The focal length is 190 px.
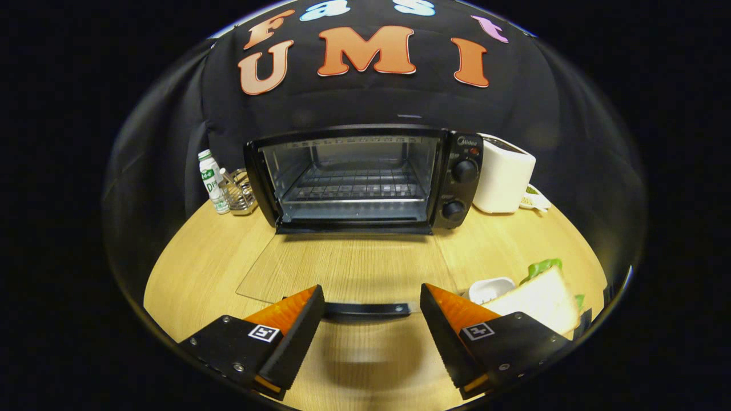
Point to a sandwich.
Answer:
(539, 299)

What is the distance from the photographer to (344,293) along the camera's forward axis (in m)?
0.223

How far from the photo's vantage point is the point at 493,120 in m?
0.535

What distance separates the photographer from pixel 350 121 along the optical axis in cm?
59.1

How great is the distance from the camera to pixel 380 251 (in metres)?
0.282

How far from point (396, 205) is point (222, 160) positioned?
98.2 centimetres

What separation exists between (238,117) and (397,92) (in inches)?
27.66

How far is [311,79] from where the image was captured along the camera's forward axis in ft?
1.551

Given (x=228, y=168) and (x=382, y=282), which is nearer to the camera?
(x=382, y=282)

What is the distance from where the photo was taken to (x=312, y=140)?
0.201 metres

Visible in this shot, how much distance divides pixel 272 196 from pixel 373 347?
0.275 metres

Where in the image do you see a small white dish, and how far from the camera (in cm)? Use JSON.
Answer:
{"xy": [490, 288], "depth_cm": 17.5}

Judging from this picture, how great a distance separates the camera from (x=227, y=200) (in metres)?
0.347

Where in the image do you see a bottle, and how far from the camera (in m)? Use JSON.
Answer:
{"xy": [212, 181], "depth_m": 0.315}

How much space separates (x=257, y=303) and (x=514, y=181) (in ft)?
1.658

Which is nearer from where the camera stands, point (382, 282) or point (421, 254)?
point (382, 282)

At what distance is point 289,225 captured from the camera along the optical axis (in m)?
0.289

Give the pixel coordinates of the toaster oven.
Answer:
(365, 177)

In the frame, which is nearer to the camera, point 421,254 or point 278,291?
point 278,291

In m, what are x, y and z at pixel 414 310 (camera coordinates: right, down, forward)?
(0.055, 0.139, 0.200)

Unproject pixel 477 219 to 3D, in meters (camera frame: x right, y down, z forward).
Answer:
(0.216, 0.015, 0.339)

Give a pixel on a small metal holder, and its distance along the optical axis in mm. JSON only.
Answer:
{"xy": [240, 191], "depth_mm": 349}

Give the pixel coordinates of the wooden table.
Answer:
[194,268]
